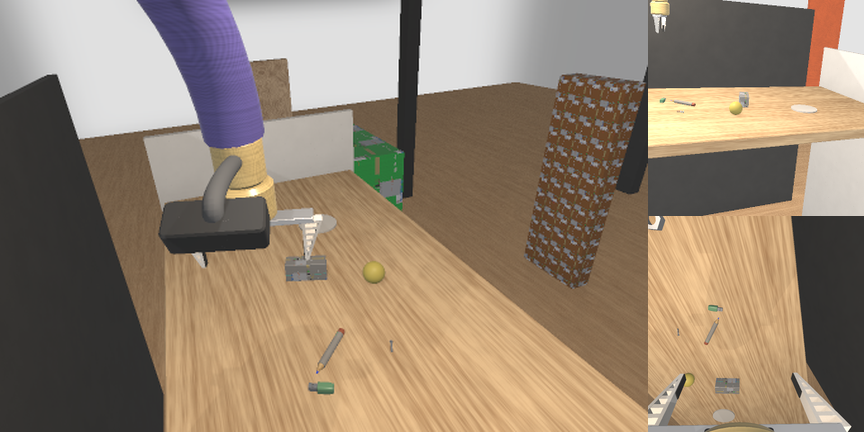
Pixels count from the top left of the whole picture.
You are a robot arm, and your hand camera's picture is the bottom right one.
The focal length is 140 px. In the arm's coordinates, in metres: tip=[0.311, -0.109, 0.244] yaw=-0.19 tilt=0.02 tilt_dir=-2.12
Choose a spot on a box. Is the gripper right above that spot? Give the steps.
Box: pixel (727, 385)
Going straight down, the gripper lands at: (739, 301)
Error right in the picture ~ -0.035 m
Error up in the picture ~ -0.259 m
Picture right, in the arm's axes = (cos(yaw), sin(yaw)) = (cos(-0.19), sin(-0.19)) = (0.982, -0.189)
Picture up, in the arm's axes = (-sin(yaw), cos(yaw)) = (0.189, 0.982)
Move = error right * picture right + error up * picture up = -0.035 * (0.982, -0.189) + (-0.259) * (0.189, 0.982) = (-0.083, -0.248) m
Goal = tip + move = (0.311, -0.109) + (-0.083, -0.248) = (0.228, -0.357) m
Length of the move = sqrt((-0.083)**2 + (-0.248)**2) = 0.262 m
Lined up (within 0.02 m)? 0.262 >= 0.02, so no
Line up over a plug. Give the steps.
Plug: pixel (714, 308)
Going straight down, the gripper lands at: (739, 301)
Error right in the picture ~ -0.055 m
Error up in the picture ~ -0.014 m
Picture right, in the arm's axes = (cos(yaw), sin(yaw)) = (cos(-0.19), sin(-0.19)) = (0.982, -0.189)
Picture up, in the arm's axes = (-sin(yaw), cos(yaw)) = (0.189, 0.982)
Move = error right * picture right + error up * picture up = -0.055 * (0.982, -0.189) + (-0.014) * (0.189, 0.982) = (-0.057, -0.003) m
Goal = tip + move = (0.311, -0.109) + (-0.057, -0.003) = (0.254, -0.112) m
Length of the move = sqrt((-0.057)**2 + (-0.003)**2) = 0.057 m
Lined up before moving (within 0.02 m)? 0.057 >= 0.02, so no
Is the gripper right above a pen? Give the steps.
Pen: pixel (711, 331)
Going straight down, the gripper lands at: (739, 301)
Error right in the picture ~ -0.069 m
Error up in the picture ~ -0.077 m
Picture right, in the arm's axes = (cos(yaw), sin(yaw)) = (cos(-0.19), sin(-0.19)) = (0.982, -0.189)
Picture up, in the arm's axes = (-sin(yaw), cos(yaw)) = (0.189, 0.982)
Move = error right * picture right + error up * picture up = -0.069 * (0.982, -0.189) + (-0.077) * (0.189, 0.982) = (-0.082, -0.063) m
Goal = tip + move = (0.311, -0.109) + (-0.082, -0.063) = (0.229, -0.172) m
Length of the move = sqrt((-0.082)**2 + (-0.063)**2) = 0.103 m
Lined up (within 0.02 m)? 0.103 >= 0.02, so no
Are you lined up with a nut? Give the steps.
Nut: pixel (655, 226)
Going straight down, the gripper lands at: (739, 301)
Error right in the picture ~ -0.143 m
Error up in the picture ~ 0.139 m
Picture right, in the arm's axes = (cos(yaw), sin(yaw)) = (cos(-0.19), sin(-0.19)) = (0.982, -0.189)
Picture up, in the arm's axes = (-sin(yaw), cos(yaw)) = (0.189, 0.982)
Move = error right * picture right + error up * picture up = -0.143 * (0.982, -0.189) + 0.139 * (0.189, 0.982) = (-0.114, 0.164) m
Goal = tip + move = (0.311, -0.109) + (-0.114, 0.164) = (0.197, 0.055) m
Length of the move = sqrt((-0.114)**2 + 0.164**2) = 0.200 m
Lined up (within 0.02 m)? 0.200 >= 0.02, so no
